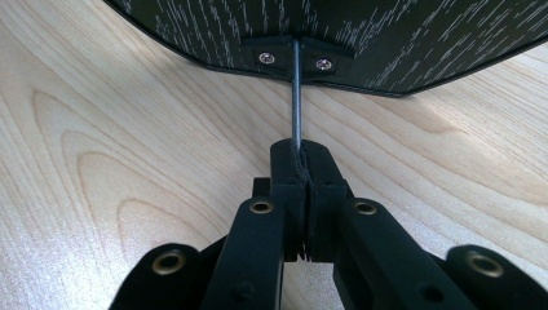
Input: Figure out the depth difference between the point at (21,171) and the closer point at (347,36)
Output: 2.1 centimetres
Input: Tell me how far into the scene the point at (538,116) sits, measured from the camera.
Output: 13.8 centimetres
Input: depth of the point at (363,57)
Output: 9.6 centimetres
Input: Give the 3D distance separating the point at (363,57) and the point at (347,36).
Output: 1.2 centimetres
Input: Estimate the camera's range to the point at (96,175).
Output: 11.0 centimetres
